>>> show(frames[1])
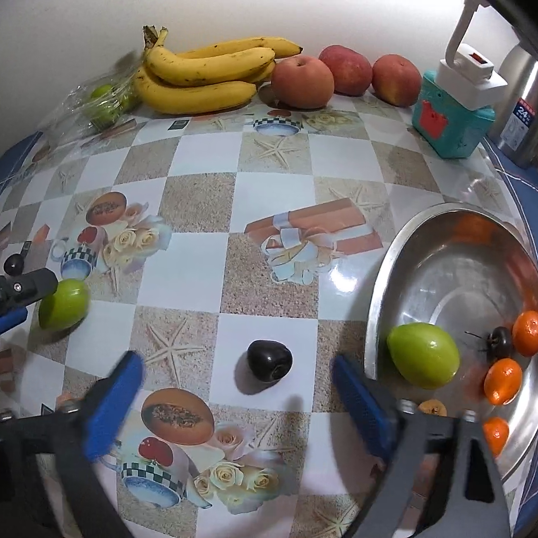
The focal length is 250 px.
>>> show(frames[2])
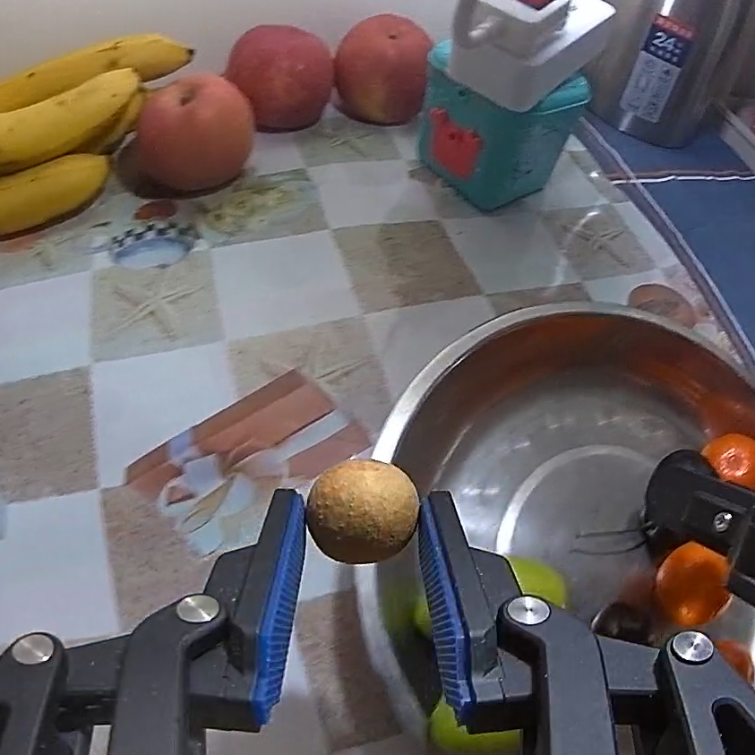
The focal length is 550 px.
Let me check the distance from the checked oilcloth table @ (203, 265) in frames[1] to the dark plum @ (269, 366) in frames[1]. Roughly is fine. 88 mm
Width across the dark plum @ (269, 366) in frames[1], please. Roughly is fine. 27 mm
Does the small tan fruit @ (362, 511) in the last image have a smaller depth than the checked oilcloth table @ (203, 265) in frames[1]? yes
